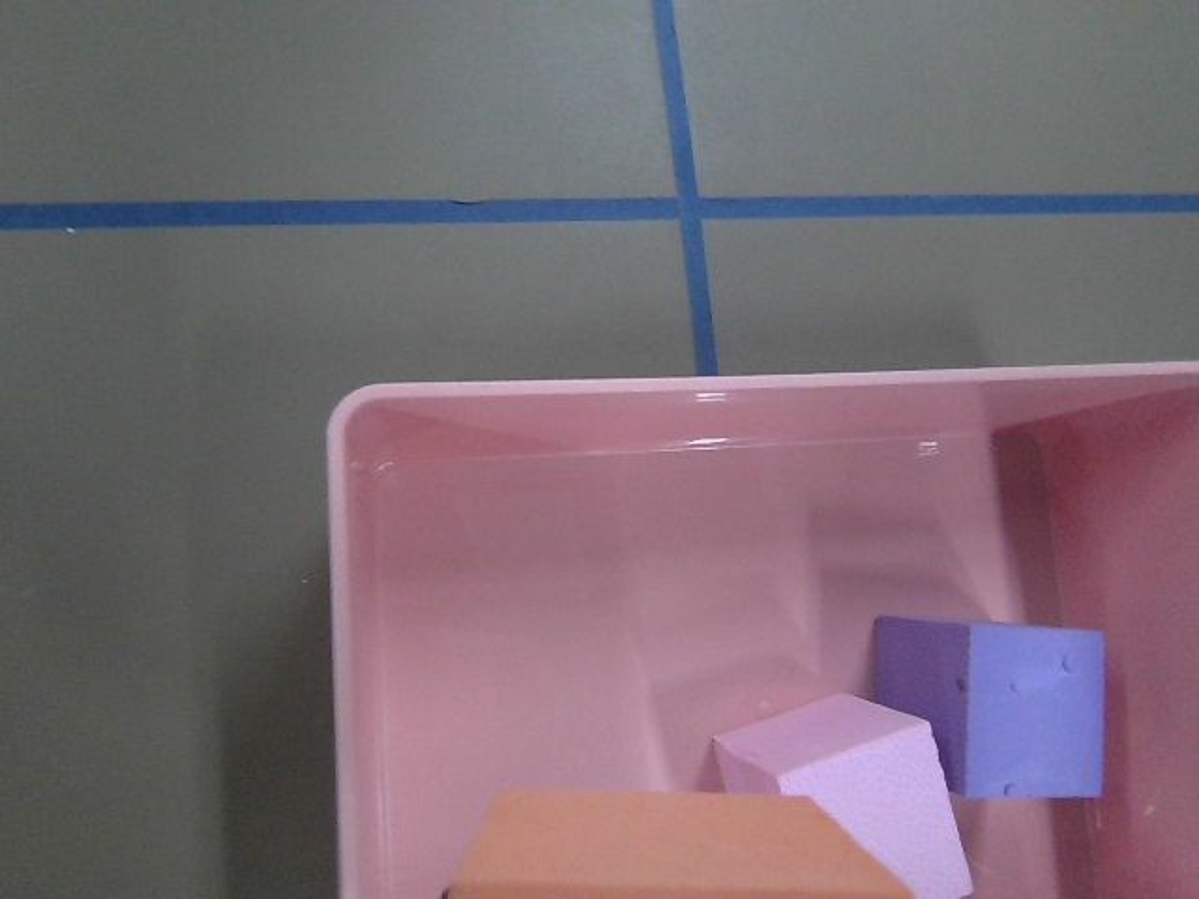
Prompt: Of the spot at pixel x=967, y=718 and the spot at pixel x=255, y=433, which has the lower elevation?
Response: The spot at pixel x=255, y=433 is lower.

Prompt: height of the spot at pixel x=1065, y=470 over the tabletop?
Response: It's 2.1 cm up.

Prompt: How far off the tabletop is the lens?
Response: It's 34.1 cm up.

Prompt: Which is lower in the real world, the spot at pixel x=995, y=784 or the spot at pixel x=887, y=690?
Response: The spot at pixel x=887, y=690 is lower.

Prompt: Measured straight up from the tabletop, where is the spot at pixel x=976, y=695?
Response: It's 6.8 cm up.

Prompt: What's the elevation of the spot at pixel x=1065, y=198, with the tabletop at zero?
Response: It's 0.0 cm up.

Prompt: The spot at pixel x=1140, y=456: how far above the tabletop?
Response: Its height is 5.6 cm.

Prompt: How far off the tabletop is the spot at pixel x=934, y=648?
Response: Its height is 4.9 cm.

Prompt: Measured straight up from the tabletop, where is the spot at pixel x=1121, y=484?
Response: It's 4.5 cm up.

